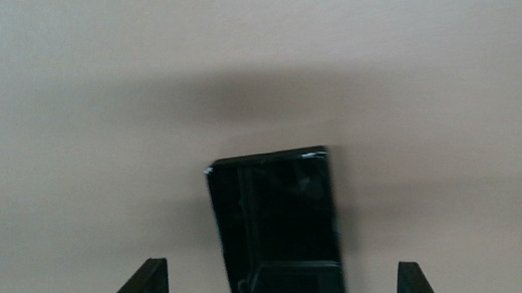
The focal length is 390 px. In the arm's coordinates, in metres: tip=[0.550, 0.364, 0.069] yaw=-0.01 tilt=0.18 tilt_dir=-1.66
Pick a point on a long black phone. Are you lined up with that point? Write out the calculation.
Long black phone: at (280, 250)
Where the gripper would land: (291, 204)
Error right in the image ≈ -0.008 m
Error up in the image ≈ -0.028 m
Image right, in the arm's axes = (cos(yaw), sin(yaw)) = (cos(-0.01), sin(-0.01)) = (1.000, -0.010)
Image up, in the arm's axes = (-sin(yaw), cos(yaw)) = (0.010, 1.000)
Move = error right × image right + error up × image up = -0.008 × (1.000, -0.010) + (-0.028) × (0.010, 1.000) = (-0.008, -0.028) m
Target = tip + move = (0.550, 0.364) + (-0.008, -0.028) = (0.542, 0.336) m
Length of the move = √((-0.008)² + (-0.028)²) = 0.029 m
Lined up (within 0.02 m)? 0.029 ≥ 0.02, so no
